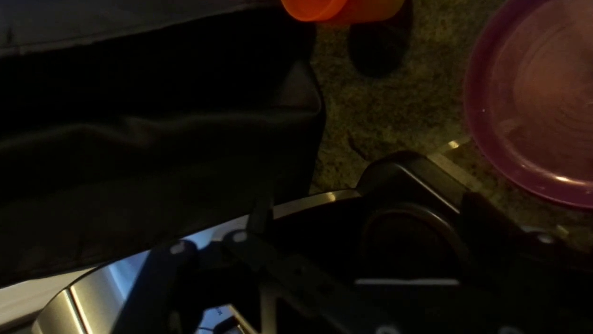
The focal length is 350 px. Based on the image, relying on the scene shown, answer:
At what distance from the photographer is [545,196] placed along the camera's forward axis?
0.294 m

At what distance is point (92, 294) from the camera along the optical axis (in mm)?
176

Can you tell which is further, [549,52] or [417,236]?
[417,236]

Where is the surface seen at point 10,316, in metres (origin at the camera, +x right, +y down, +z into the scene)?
(-0.261, 0.136, 0.318)

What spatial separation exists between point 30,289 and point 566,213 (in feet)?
1.643

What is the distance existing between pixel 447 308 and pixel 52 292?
1.279ft

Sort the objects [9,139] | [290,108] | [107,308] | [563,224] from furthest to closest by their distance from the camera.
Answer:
[290,108] > [9,139] > [563,224] > [107,308]

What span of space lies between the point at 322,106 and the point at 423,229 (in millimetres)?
206

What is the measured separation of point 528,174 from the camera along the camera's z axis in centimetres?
30.5

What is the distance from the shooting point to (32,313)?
12.89 inches

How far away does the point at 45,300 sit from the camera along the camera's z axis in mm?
337

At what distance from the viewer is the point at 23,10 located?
310mm

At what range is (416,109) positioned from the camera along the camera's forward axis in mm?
377

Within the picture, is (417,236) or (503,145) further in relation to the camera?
(417,236)

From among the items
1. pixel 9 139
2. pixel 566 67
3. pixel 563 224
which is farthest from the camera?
pixel 9 139

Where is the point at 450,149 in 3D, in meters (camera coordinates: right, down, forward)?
(0.160, -0.018, 0.359)

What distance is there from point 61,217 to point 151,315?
0.352 meters

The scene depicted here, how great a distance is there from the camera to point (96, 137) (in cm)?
37.1

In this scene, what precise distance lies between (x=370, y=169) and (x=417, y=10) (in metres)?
0.171

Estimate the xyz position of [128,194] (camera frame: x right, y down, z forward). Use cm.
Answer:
(-19.2, 3.2, 39.6)

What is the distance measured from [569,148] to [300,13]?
0.834 feet

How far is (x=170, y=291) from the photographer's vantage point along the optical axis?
0.089m
